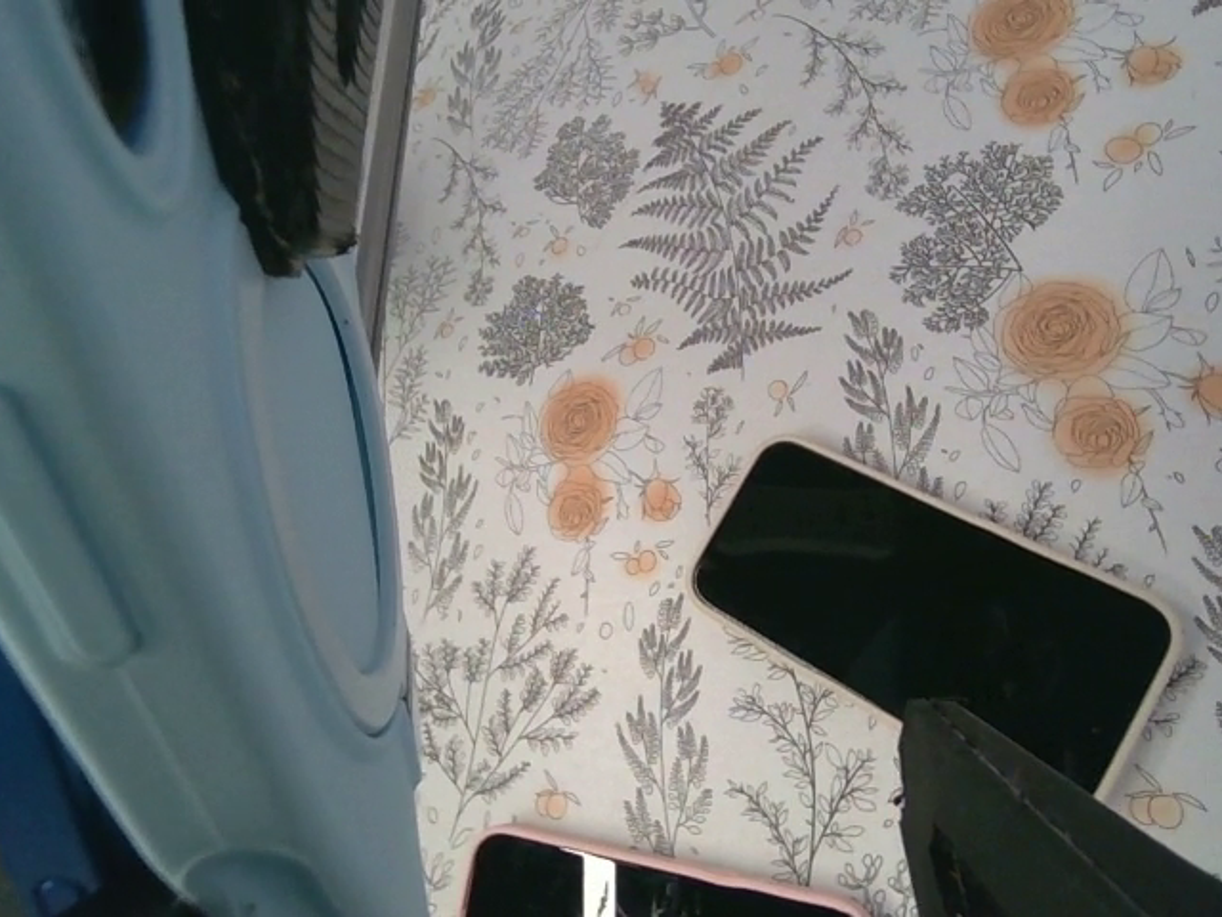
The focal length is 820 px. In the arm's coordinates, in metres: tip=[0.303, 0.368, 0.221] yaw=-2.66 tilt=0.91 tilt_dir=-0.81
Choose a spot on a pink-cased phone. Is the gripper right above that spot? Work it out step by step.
Pink-cased phone: pixel (680, 868)
Going straight down, the gripper lands at: (652, 757)
Gap right in the image ~ -0.066 m, after correcting for the viewing angle (in raw pixels, the point is right of the landing spot)
Gap up in the image ~ -0.020 m
Image right, in the arm's axes = (cos(yaw), sin(yaw)) = (cos(-2.66), sin(-2.66)) = (-0.886, -0.463)
Image up, in the arm's axes = (-sin(yaw), cos(yaw)) = (0.463, -0.886)
Move = gap right * image right + gap up * image up = -0.066 * (-0.886, -0.463) + (-0.020) * (0.463, -0.886) = (0.049, 0.048) m
Goal = tip + move = (0.303, 0.368) + (0.049, 0.048) = (0.352, 0.416) m
Distance to move = sqrt(0.049**2 + 0.048**2) = 0.069 m
Lined up (within 0.02 m)? 0.069 >= 0.02, so no
